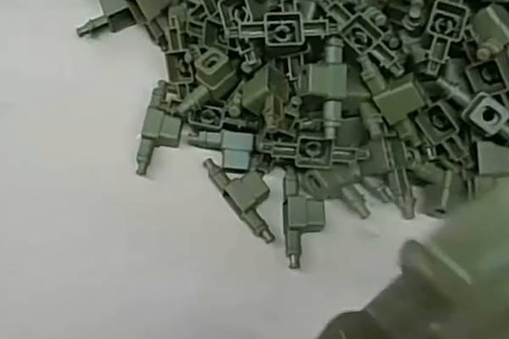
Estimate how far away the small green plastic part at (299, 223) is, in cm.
38.9
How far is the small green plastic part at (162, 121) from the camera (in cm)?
40.7
